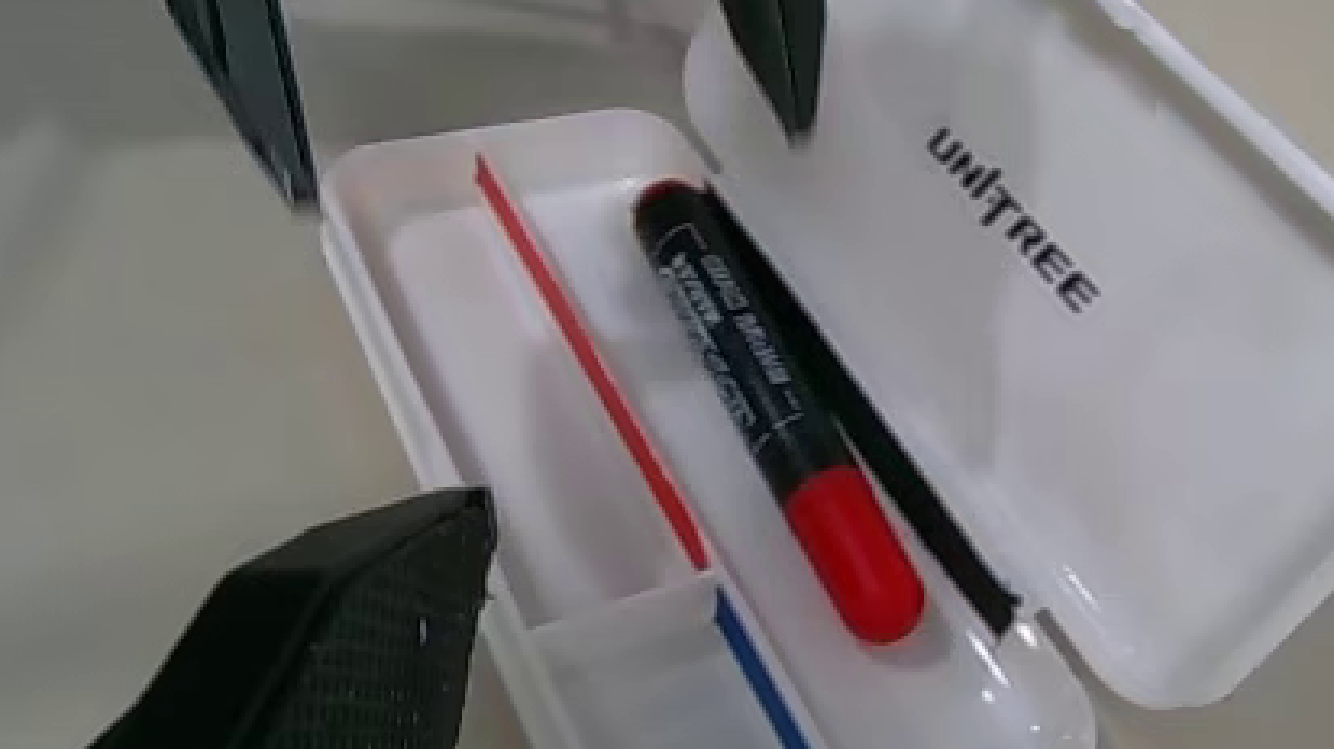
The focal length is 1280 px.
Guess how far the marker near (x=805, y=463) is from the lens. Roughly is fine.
I'd estimate 25 centimetres.
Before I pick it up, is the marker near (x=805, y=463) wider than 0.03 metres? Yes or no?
No.
